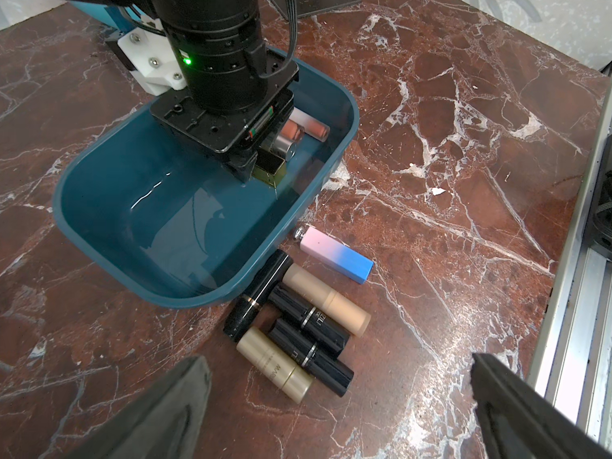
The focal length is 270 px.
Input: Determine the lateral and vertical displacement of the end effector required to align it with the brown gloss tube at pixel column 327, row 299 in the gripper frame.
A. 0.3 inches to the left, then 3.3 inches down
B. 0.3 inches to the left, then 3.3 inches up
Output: A. 0.3 inches to the left, then 3.3 inches down
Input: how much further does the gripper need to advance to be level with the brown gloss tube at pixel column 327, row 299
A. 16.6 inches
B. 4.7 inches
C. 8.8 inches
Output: B. 4.7 inches
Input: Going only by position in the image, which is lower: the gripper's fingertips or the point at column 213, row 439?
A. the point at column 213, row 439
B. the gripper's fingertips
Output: A. the point at column 213, row 439
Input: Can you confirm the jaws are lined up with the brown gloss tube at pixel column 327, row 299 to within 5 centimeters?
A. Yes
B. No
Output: B. No
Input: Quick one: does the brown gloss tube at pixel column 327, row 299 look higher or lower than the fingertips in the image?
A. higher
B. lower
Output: A. higher
